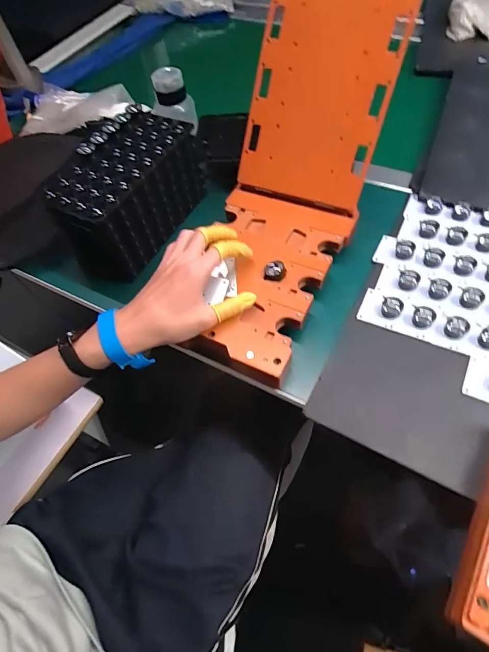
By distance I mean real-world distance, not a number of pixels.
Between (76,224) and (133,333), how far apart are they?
159mm

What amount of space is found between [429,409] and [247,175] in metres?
0.35

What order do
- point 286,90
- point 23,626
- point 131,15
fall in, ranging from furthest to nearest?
point 131,15 > point 286,90 > point 23,626

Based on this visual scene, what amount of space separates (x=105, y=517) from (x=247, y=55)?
1.02 m

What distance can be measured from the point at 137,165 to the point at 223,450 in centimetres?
36.4

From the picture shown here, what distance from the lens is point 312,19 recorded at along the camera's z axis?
1.312 ft

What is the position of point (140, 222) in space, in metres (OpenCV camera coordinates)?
(-0.129, -0.128, 0.458)

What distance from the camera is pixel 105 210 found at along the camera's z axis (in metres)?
0.41

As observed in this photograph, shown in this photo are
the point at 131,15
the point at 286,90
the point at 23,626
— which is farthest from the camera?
the point at 131,15

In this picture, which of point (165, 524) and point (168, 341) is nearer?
point (168, 341)

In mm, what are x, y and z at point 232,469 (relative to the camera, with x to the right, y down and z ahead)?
(-15, 178, 459)

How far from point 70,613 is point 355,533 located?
1.768 feet

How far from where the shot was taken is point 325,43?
0.40 m

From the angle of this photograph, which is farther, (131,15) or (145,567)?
(131,15)

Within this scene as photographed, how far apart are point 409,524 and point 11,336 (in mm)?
808

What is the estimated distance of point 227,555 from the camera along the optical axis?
1.371 feet

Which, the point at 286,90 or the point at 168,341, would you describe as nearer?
the point at 168,341

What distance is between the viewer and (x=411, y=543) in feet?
2.24

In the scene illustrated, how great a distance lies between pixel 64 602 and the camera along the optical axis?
399 mm

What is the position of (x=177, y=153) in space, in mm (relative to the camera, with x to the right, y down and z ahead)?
(-84, -217, 467)

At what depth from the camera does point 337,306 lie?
17.09 inches

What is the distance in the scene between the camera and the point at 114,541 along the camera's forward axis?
0.46 m

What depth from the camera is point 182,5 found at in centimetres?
85.2
